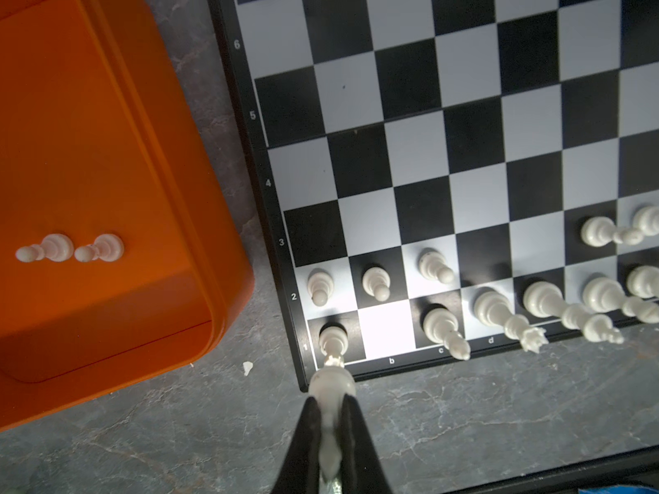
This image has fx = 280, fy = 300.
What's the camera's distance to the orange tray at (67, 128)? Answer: around 161 mm
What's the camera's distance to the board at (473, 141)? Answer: around 152 mm
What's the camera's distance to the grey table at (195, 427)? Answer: around 201 mm
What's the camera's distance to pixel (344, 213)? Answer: around 158 mm
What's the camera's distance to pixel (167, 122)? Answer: around 131 mm
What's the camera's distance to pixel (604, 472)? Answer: around 210 mm
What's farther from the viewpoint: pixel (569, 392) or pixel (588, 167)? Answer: pixel (569, 392)
